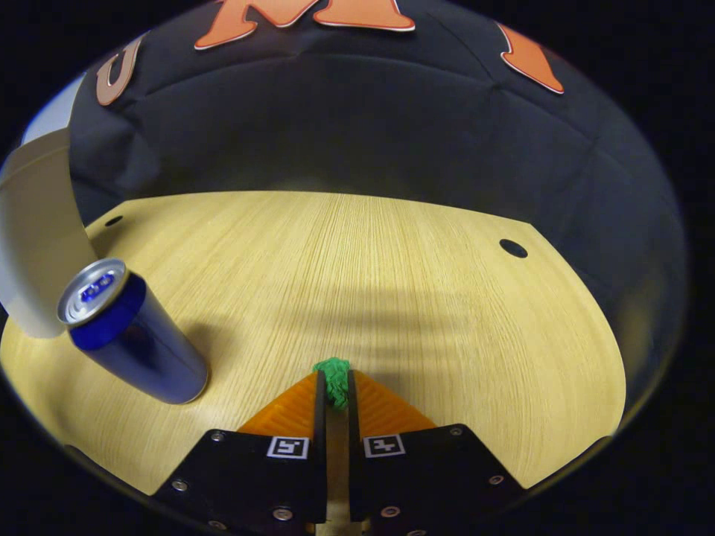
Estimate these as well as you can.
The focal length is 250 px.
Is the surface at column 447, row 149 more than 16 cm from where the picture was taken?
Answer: Yes.
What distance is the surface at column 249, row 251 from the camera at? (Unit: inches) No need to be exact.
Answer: 10 in.
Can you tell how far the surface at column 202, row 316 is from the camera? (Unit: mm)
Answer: 172 mm.
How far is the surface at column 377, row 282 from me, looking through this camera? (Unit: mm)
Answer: 230 mm.
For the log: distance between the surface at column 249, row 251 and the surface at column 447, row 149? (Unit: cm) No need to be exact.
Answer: 34 cm.
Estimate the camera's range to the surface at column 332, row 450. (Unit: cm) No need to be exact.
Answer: 10 cm.
